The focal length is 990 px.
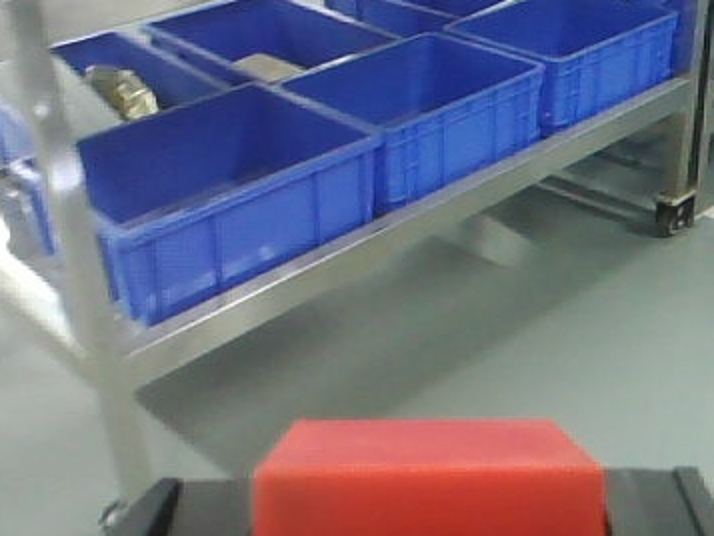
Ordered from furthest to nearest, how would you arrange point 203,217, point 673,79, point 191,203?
point 673,79 > point 191,203 > point 203,217

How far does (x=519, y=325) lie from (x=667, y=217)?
1.680 ft

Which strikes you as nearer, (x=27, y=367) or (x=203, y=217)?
(x=203, y=217)

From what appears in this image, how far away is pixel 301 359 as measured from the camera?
1967 millimetres

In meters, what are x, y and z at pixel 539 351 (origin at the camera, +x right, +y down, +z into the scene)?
(0.358, 0.164, 1.920)

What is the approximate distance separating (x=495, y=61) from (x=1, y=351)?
115.3 centimetres

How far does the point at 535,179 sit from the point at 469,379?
397 mm

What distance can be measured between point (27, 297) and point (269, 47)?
953 millimetres

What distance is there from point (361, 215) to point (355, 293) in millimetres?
580

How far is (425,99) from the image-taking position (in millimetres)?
2025

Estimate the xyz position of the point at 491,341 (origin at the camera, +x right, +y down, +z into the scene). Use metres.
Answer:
(0.269, 0.147, 1.962)

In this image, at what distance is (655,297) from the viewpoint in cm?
205.4

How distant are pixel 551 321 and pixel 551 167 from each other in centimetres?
34.3

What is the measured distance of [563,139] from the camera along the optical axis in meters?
1.86

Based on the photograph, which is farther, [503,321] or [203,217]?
[503,321]

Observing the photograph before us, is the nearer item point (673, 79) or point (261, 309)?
point (261, 309)

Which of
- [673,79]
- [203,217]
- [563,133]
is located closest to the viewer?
[203,217]

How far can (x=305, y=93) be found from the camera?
1.82m

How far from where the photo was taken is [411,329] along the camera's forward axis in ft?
6.63

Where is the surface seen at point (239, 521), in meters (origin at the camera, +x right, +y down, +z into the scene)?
(-0.012, 0.026, 0.101)

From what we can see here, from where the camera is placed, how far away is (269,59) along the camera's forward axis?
2161mm

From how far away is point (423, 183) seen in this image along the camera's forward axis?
1.68 metres

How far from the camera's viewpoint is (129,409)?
1.37 meters
